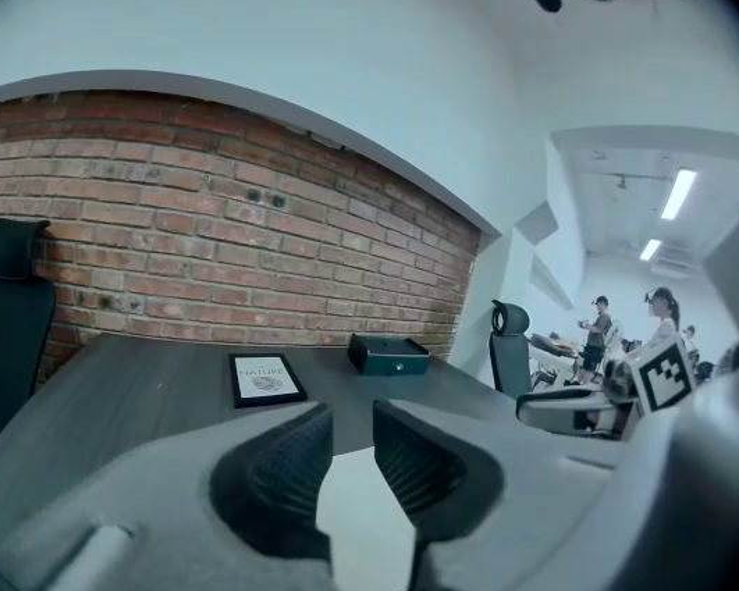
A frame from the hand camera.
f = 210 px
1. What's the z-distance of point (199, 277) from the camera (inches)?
Approximately 18.7 inches.
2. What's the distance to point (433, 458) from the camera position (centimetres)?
Approximately 6.4 centimetres.
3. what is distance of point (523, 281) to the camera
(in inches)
Approximately 46.6 inches.
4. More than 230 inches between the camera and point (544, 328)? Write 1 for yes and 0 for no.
0
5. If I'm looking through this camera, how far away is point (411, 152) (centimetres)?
Approximately 59.4 centimetres.
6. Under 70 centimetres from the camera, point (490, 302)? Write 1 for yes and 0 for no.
0
